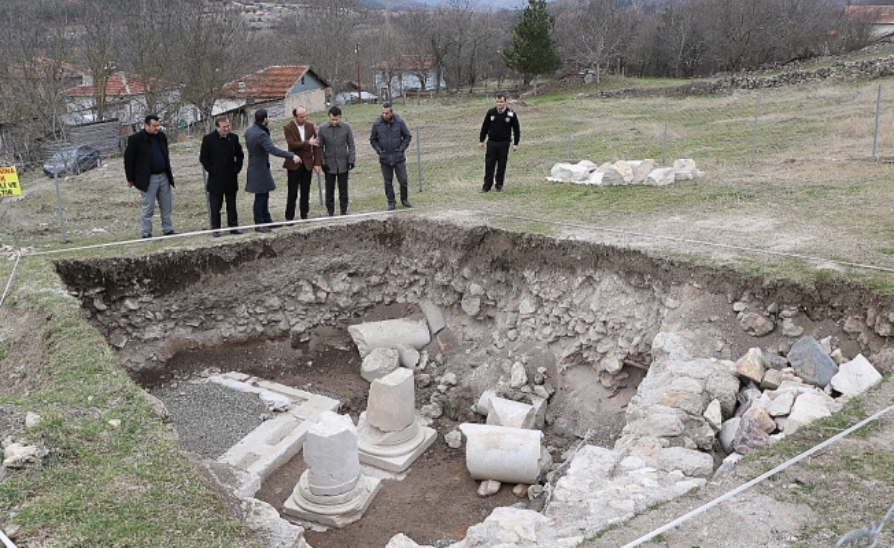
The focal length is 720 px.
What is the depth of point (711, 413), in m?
7.17
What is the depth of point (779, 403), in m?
6.75
